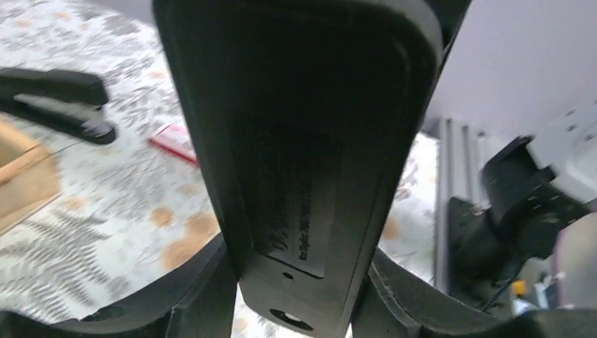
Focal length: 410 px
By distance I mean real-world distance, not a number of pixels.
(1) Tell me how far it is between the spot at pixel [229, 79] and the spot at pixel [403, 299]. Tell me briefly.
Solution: Around 0.055 m, point to point.
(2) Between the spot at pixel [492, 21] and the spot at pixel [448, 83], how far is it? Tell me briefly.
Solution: Estimated: 0.111 m.
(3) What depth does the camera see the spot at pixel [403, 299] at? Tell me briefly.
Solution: Looks like 0.082 m.
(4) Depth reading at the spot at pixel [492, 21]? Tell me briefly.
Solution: About 0.600 m.
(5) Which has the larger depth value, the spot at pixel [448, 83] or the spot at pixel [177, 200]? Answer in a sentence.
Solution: The spot at pixel [448, 83], it's more distant.
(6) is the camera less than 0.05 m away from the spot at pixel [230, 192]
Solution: no
